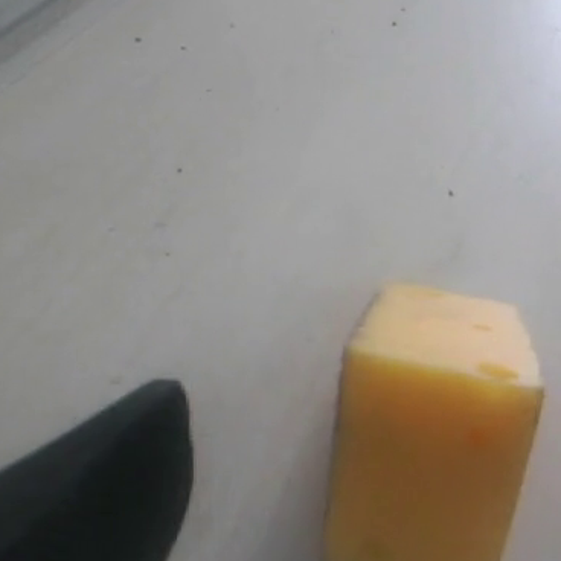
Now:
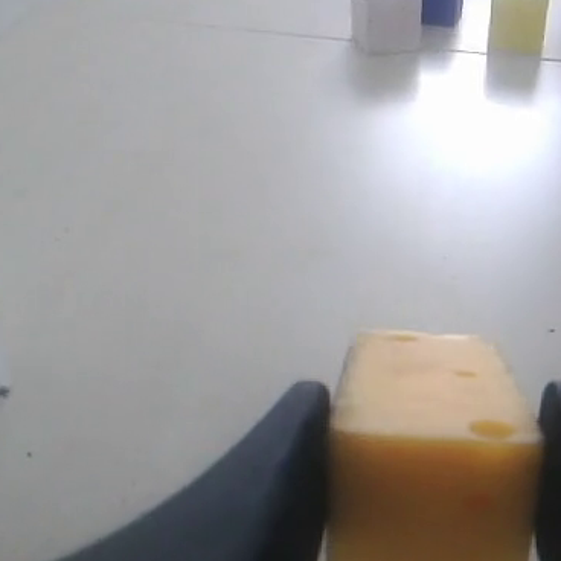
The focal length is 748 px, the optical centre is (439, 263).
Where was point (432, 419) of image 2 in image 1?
moved
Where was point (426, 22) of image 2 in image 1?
out of view
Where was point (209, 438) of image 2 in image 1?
out of view
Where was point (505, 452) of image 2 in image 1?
moved
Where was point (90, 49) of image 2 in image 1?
out of view
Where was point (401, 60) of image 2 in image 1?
out of view
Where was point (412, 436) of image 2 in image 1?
moved
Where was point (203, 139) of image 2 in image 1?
out of view
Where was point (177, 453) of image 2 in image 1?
[452, 3]
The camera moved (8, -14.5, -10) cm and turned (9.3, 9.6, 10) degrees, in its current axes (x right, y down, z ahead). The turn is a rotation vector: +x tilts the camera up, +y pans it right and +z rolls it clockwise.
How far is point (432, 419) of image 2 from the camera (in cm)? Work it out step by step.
Same point in image 1: it moved, so can't triangulate
Depth by eye ≈ 11.0 cm
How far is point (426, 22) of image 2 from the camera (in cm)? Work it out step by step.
Same point in image 1: out of view, so can't triangulate
Depth by eye ≈ 83.9 cm
